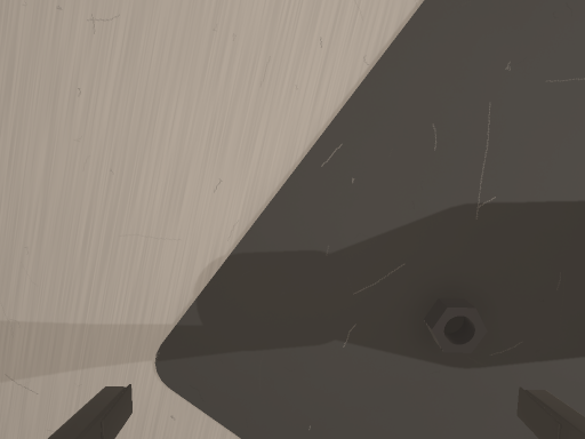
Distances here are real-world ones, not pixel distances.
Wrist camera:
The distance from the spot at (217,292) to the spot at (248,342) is 26 mm.
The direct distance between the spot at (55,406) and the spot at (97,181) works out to 108 mm.
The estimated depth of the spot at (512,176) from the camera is 146 mm.
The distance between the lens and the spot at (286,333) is 158 mm.
